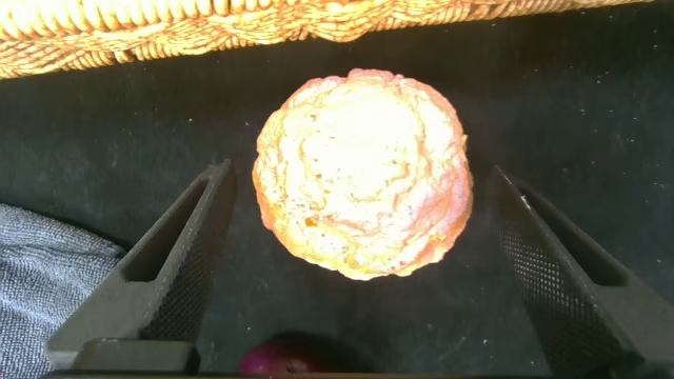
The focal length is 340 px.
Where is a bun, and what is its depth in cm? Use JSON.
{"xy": [361, 172], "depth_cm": 9.2}
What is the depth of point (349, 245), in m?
0.10
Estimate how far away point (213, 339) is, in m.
0.17
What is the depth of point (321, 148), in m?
0.09
